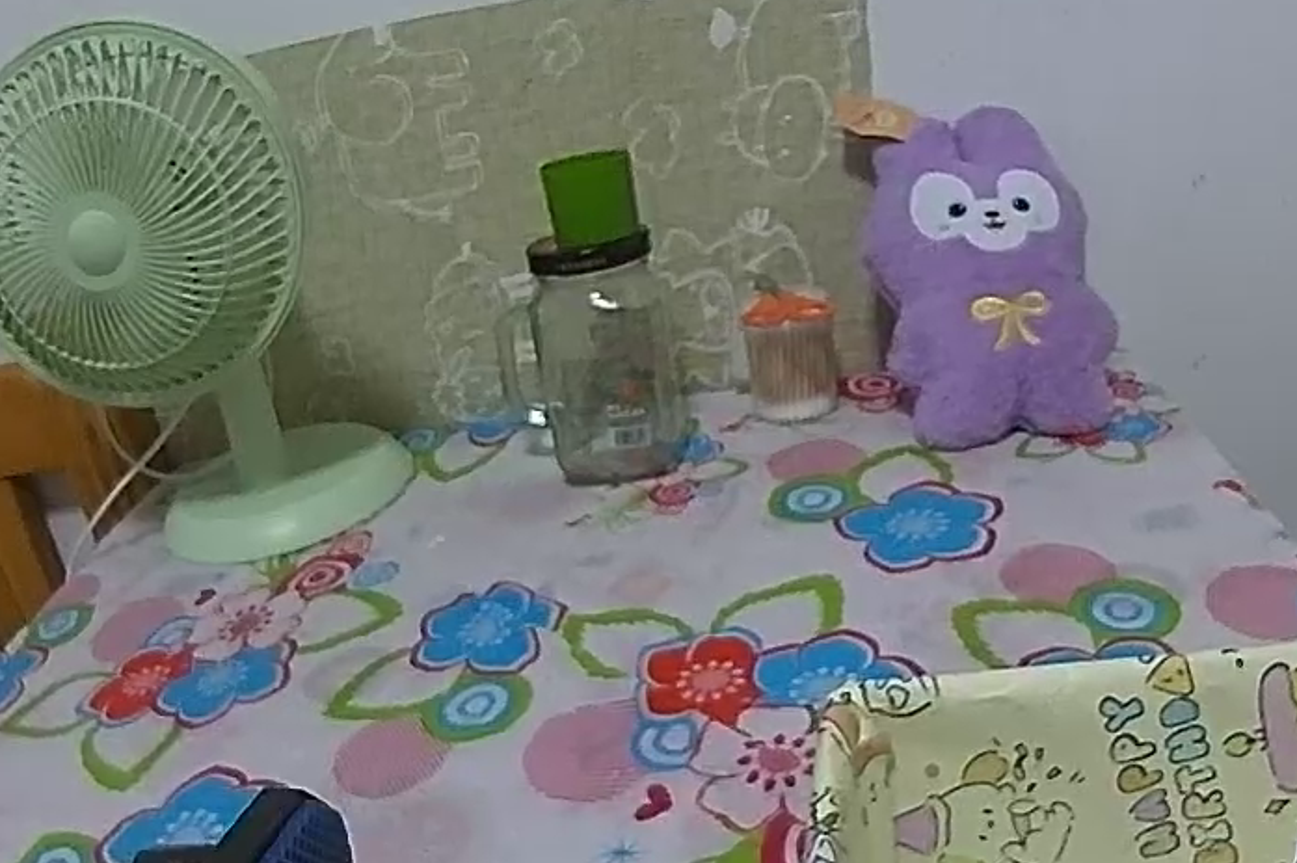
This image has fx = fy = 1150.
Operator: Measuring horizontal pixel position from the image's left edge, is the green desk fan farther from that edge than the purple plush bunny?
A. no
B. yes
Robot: A
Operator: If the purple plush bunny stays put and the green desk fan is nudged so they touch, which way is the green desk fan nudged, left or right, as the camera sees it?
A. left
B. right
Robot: B
